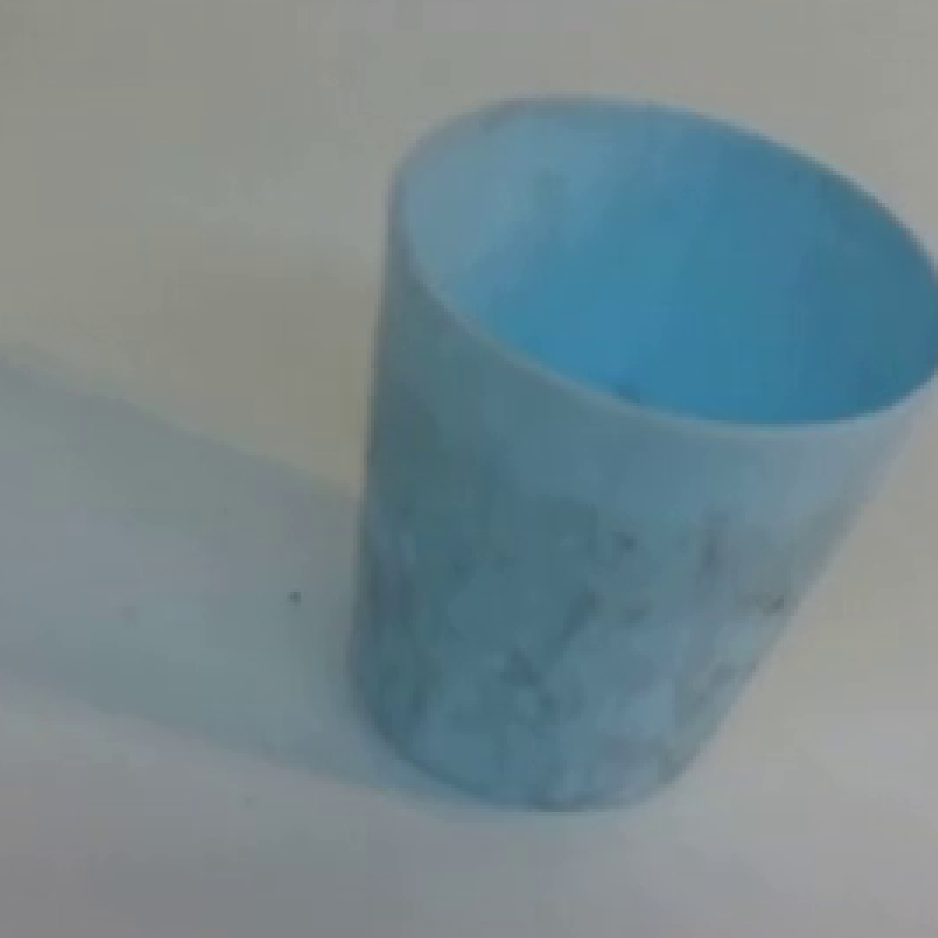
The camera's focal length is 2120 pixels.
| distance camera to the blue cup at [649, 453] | 0.260 meters |
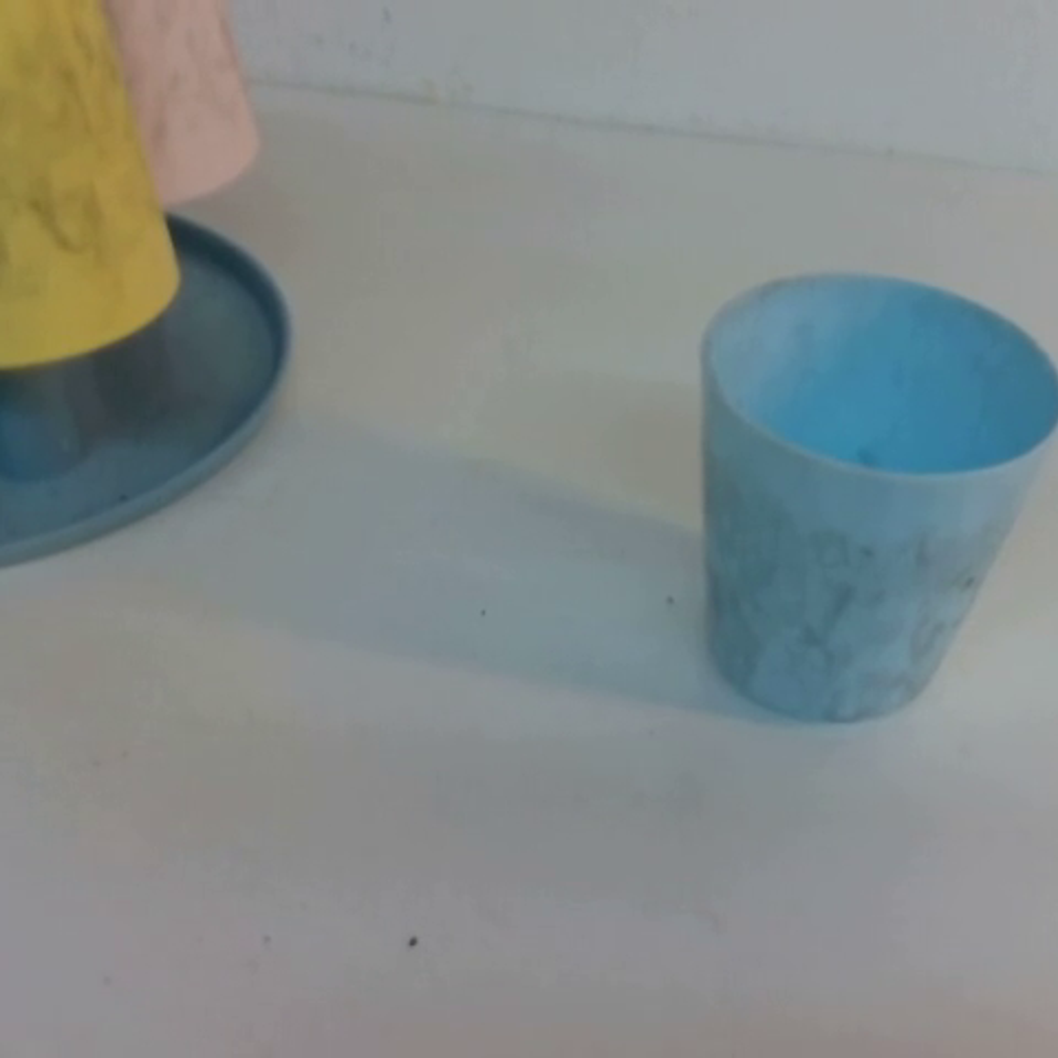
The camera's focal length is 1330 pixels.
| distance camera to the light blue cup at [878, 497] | 0.260 meters |
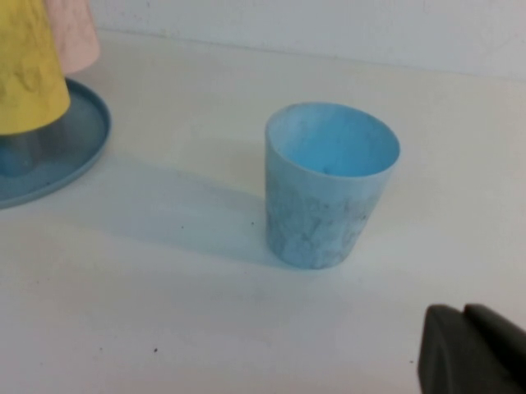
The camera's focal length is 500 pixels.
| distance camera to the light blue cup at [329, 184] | 0.259 meters |
